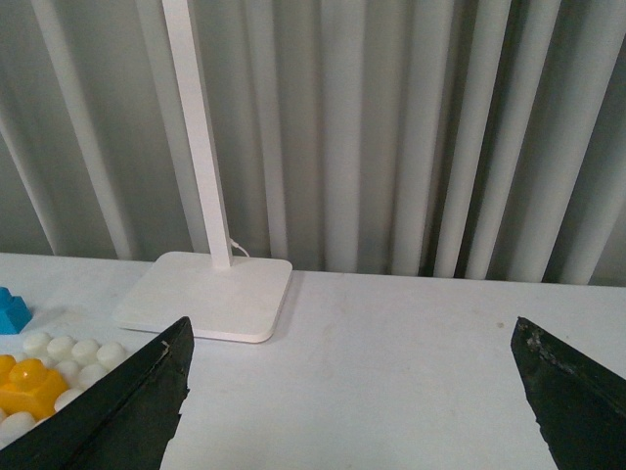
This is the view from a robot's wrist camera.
<question>What's the z-distance of the spot at (x=27, y=234) from the camera? In cm, please. Just the number.</question>
<answer>63.8</answer>
<question>Need to know if the spot at (x=475, y=306) is further from the camera than the spot at (x=60, y=262).</question>
<answer>No</answer>
<question>Length of the straight line joining the spot at (x=611, y=70) and the spot at (x=27, y=234)? In cm, please. Just the number.</question>
<answer>83.9</answer>
<question>Work out how far the spot at (x=611, y=70) is from the camera's viewpoint. In cm, please. Just the number.</question>
<answer>41.0</answer>
